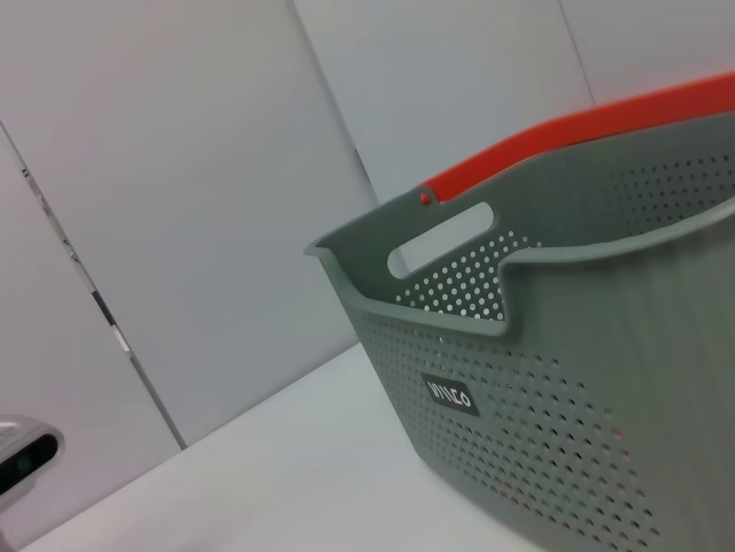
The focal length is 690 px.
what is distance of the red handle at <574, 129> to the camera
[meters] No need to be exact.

0.59 m.

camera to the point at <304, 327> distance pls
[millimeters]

920 mm.

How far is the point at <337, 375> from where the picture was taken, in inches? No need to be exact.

34 in.

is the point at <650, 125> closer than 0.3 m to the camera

No.

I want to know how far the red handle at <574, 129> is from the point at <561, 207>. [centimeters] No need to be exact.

7 cm.

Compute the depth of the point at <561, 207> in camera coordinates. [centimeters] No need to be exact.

62 cm.

